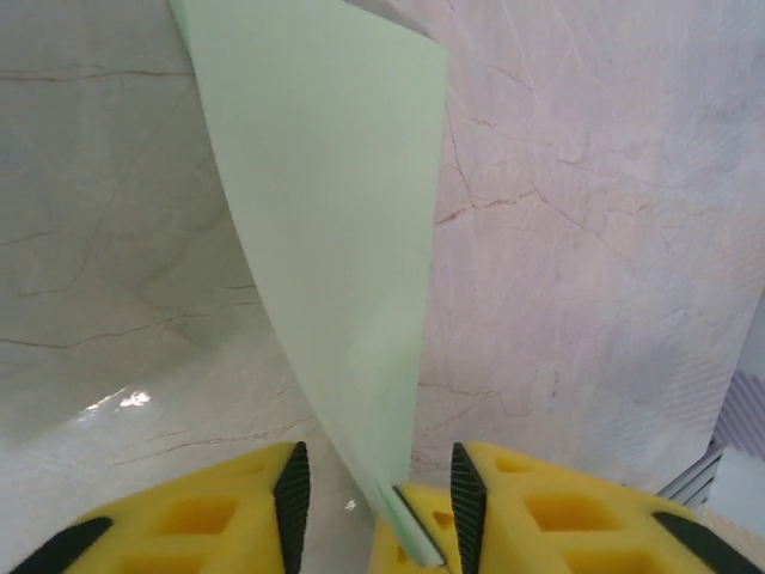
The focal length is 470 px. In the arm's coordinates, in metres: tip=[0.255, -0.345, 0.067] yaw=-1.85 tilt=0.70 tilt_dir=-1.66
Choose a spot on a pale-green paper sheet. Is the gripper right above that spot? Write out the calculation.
Pale-green paper sheet: pixel (323, 95)
Going straight down, the gripper lands at: (266, 375)
Error right in the picture ≈ 0.019 m
Error up in the picture ≈ 0.071 m
Picture right, in the arm's axes = (cos(yaw), sin(yaw)) = (cos(-1.85), sin(-1.85)) = (-0.276, -0.961)
Picture up, in the arm's axes = (-sin(yaw), cos(yaw)) = (0.961, -0.276)
Move = error right × picture right + error up × picture up = 0.019 × (-0.276, -0.961) + 0.071 × (0.961, -0.276) = (0.063, -0.038) m
Goal = tip + move = (0.255, -0.345) + (0.063, -0.038) = (0.318, -0.383) m
Length of the move = √(0.063² + (-0.038)²) = 0.074 m
Lined up (within 0.02 m)? 0.074 ≥ 0.02, so no
